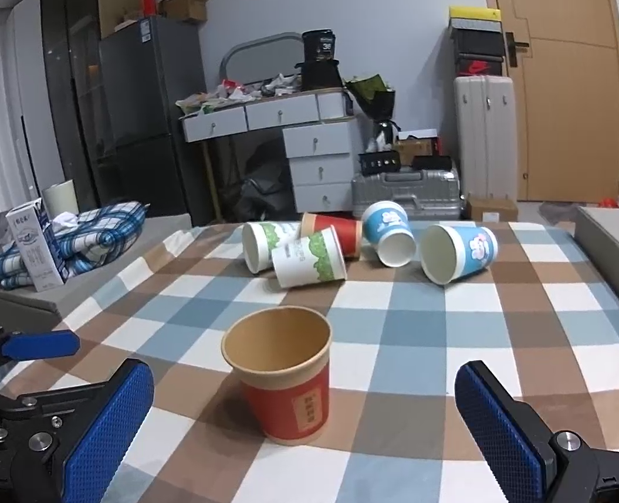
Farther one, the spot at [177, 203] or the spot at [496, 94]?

the spot at [177, 203]

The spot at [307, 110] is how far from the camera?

about 5.6 ft

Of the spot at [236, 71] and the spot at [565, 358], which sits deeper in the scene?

the spot at [236, 71]

